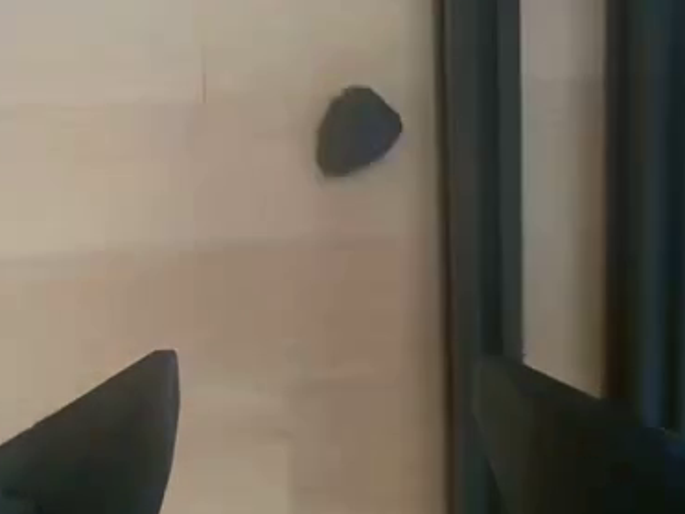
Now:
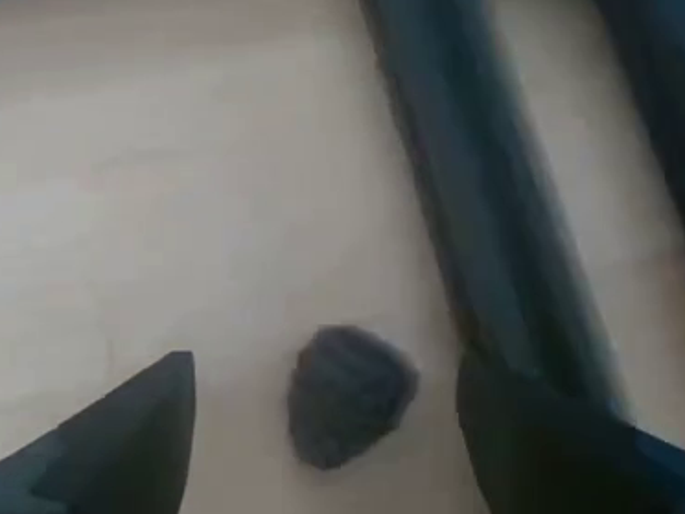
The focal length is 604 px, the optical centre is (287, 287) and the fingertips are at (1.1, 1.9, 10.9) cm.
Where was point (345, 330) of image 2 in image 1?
[363, 90]
